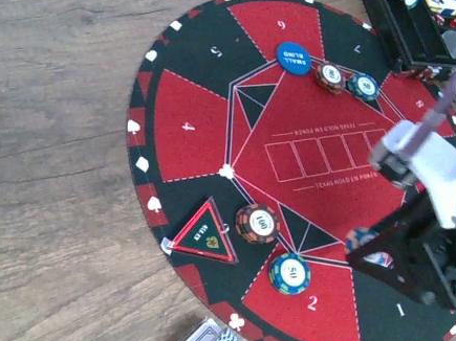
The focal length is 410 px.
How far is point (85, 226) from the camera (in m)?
0.363
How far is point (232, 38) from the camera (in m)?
0.492
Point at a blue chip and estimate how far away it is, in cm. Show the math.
Pixel: (294, 58)
Edges: (280, 45), (307, 72)
Size in the image = √((307 - 280)² + (72 - 45)²) = 38 px
Actual size ≈ 4.7 cm
Distance from the camera = focal length × actual size / size in the image = 410 × 4.7 / 38 = 50.7 cm
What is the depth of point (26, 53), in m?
0.399
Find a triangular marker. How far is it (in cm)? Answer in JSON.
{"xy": [202, 237], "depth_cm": 38.9}
